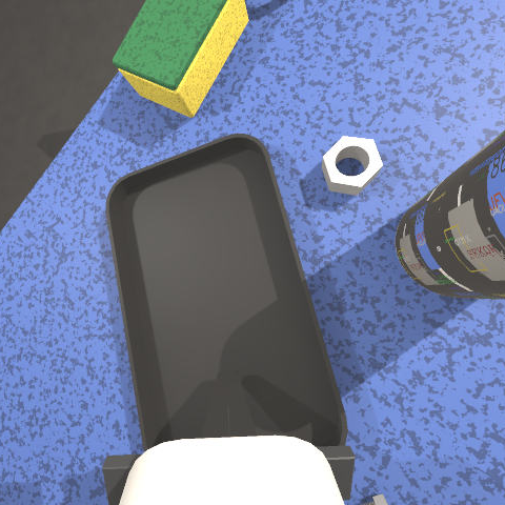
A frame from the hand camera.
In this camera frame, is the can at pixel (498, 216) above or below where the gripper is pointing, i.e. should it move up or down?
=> Up.
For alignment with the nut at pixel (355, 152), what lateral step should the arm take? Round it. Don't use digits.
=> Right by nine centimetres.
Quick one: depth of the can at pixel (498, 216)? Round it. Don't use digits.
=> Nine centimetres.
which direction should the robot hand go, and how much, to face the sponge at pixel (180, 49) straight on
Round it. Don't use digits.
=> Left by three centimetres, then up by twenty-one centimetres.
